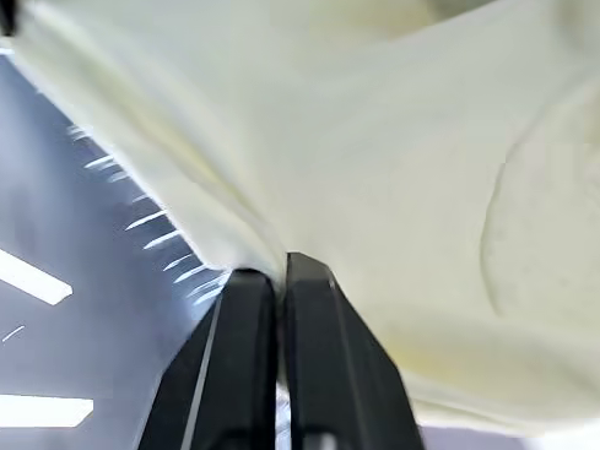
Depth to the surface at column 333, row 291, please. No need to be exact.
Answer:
72 millimetres
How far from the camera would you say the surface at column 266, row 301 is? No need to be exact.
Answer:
72 millimetres
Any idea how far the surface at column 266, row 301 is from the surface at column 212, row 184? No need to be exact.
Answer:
36 millimetres
